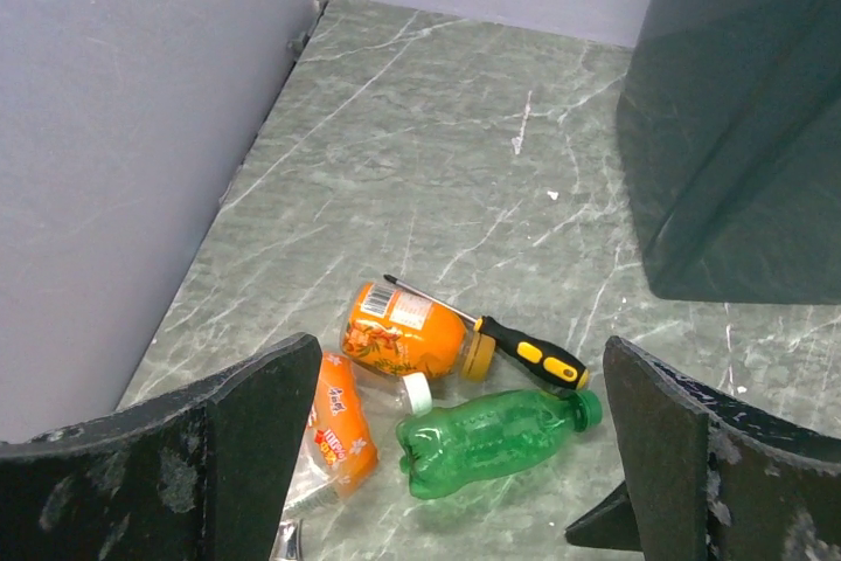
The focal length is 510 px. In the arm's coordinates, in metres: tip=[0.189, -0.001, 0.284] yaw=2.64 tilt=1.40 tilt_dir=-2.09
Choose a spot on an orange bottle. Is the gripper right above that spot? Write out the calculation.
Orange bottle: at (404, 336)
Going straight down, the gripper lands at: (436, 466)
Offset right in the image ≈ -0.029 m
Offset up in the image ≈ 0.095 m
Image right, in the arm's axes = (cos(yaw), sin(yaw)) = (cos(2.64), sin(2.64)) = (-0.877, 0.481)
Image up, in the arm's axes = (-sin(yaw), cos(yaw)) = (-0.481, -0.877)
Move = offset right × image right + offset up × image up = -0.029 × (-0.877, 0.481) + 0.095 × (-0.481, -0.877) = (-0.020, -0.097) m
Goal = tip + move = (0.189, -0.001) + (-0.020, -0.097) = (0.169, -0.098) m
Distance to move = √((-0.020)² + (-0.097)²) = 0.099 m
Lined up (within 0.02 m)? 0.099 ≥ 0.02, so no
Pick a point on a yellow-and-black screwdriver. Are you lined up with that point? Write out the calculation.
Yellow-and-black screwdriver: at (549, 361)
Going straight down, the gripper lands at: (436, 466)
Offset right in the image ≈ 0.089 m
Offset up in the image ≈ 0.090 m
Image right, in the arm's axes = (cos(yaw), sin(yaw)) = (cos(2.64), sin(2.64)) = (-0.877, 0.481)
Image up, in the arm's axes = (-sin(yaw), cos(yaw)) = (-0.481, -0.877)
Move = offset right × image right + offset up × image up = 0.089 × (-0.877, 0.481) + 0.090 × (-0.481, -0.877) = (-0.121, -0.036) m
Goal = tip + move = (0.189, -0.001) + (-0.121, -0.036) = (0.068, -0.037) m
Distance to move = √((-0.121)² + (-0.036)²) = 0.126 m
Lined up (within 0.02 m)? 0.126 ≥ 0.02, so no
